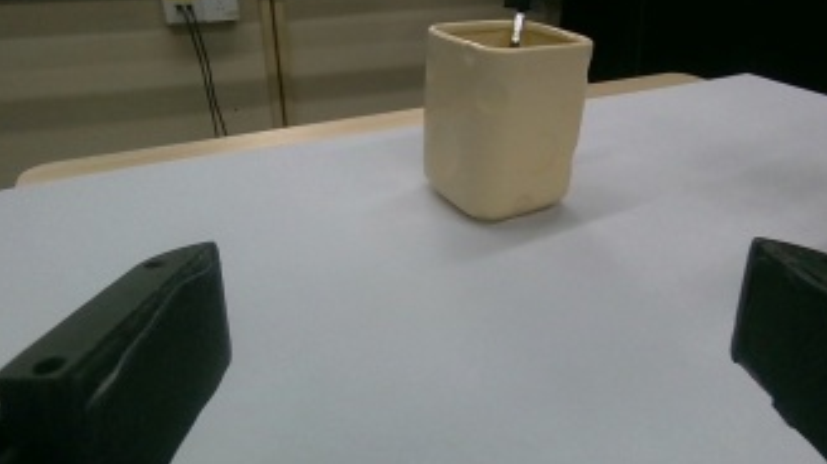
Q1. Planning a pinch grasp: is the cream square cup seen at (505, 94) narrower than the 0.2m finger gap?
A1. Yep

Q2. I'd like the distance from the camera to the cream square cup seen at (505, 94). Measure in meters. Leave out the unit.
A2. 0.300

